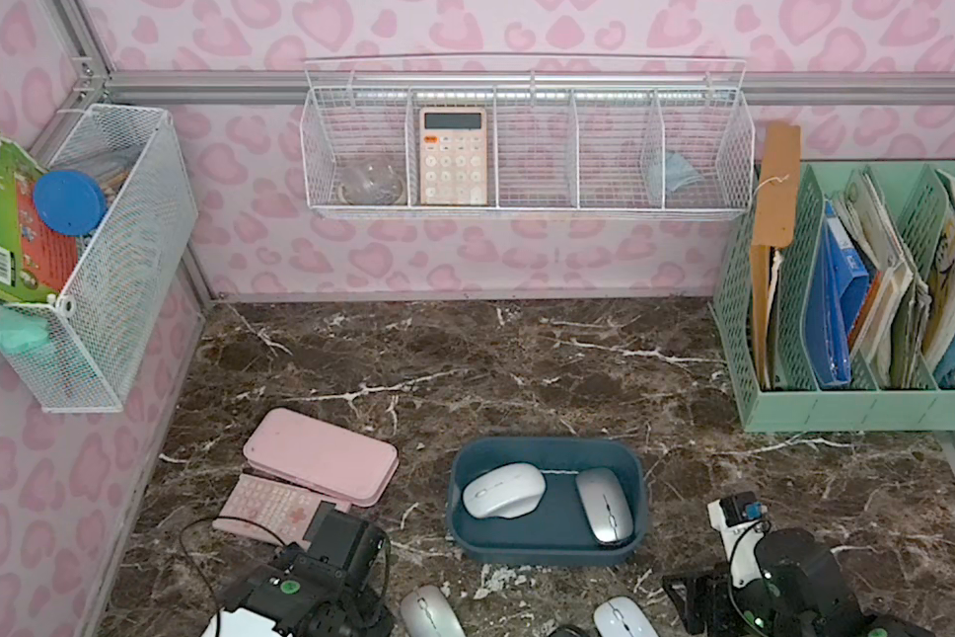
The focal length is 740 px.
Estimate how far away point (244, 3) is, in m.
0.902
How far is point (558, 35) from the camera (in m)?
0.941
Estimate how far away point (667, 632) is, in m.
0.877
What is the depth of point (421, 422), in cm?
107.5
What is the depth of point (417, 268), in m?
1.233
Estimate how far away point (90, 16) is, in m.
0.901
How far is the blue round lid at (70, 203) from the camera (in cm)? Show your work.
Edge pixels: (34, 203), (107, 203)
Real size ≈ 7.4 cm
Size in the image = 107 - 34 = 73 px
Depth = focal length * real size / size in the image = 740 * 7.4 / 73 = 75.0 cm
